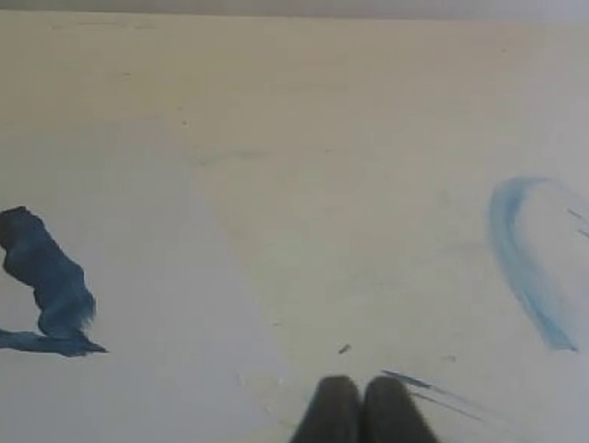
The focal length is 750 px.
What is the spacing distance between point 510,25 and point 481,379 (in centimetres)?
46.1

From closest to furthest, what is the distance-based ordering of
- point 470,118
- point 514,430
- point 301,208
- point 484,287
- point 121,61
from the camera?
1. point 514,430
2. point 484,287
3. point 301,208
4. point 470,118
5. point 121,61

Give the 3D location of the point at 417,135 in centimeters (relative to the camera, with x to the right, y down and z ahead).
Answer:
(8.7, -6.1, 52.7)

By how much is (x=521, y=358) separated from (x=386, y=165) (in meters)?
0.181

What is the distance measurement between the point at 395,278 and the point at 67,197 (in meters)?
0.206

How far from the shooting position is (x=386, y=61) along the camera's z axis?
63.2 centimetres

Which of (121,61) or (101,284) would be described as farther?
(121,61)

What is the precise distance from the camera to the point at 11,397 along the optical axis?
1.105 feet

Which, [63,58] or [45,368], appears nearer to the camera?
[45,368]

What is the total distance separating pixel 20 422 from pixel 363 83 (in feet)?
1.231

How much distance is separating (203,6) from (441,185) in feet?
1.362

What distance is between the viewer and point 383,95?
1.902ft

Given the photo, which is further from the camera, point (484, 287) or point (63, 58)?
point (63, 58)

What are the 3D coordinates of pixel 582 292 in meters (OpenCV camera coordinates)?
(0.152, 0.037, 0.388)

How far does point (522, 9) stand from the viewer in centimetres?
76.4

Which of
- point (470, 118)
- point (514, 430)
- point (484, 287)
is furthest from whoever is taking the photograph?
point (470, 118)

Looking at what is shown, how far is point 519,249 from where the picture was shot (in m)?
0.418

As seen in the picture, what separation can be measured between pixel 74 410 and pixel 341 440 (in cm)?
25.8

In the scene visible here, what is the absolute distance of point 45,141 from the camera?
52.2 cm

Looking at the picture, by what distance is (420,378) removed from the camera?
1.114ft

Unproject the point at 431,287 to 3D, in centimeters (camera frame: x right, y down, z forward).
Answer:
(7.2, 3.5, 39.1)

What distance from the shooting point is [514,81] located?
598 millimetres

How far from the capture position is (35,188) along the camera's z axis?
474 mm
